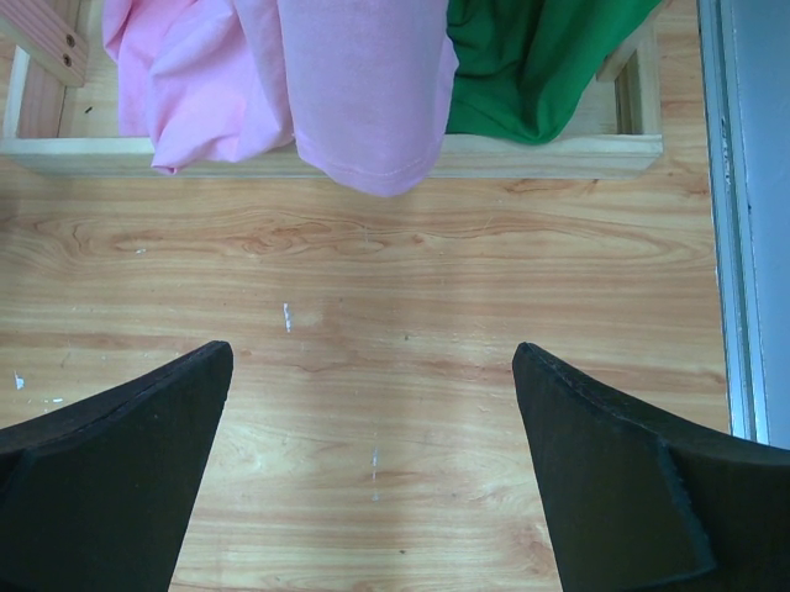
Prompt: Verify: TCP axis passes within 0.5 inches of the pink shirt at (358, 86).
Response: No

Prompt: 15 inches forward along the gripper axis — would that still leave it short of the wooden clothes rack at (494, 157)?
Response: No

Prompt: By how much should the gripper move forward to bring its tips level with the green shirt at (543, 62)?
Response: 10.7 inches

Prompt: Would a 2 inches advance of the TCP along its approach vector fall short of the pink shirt at (358, 86)?
Response: Yes

Prompt: How far do I shift left or right to line up with the green shirt at (543, 62)?
Response: 4.6 inches right

Prompt: Should the TCP slide left or right to align with the wooden clothes rack at (494, 157)?
Response: Right

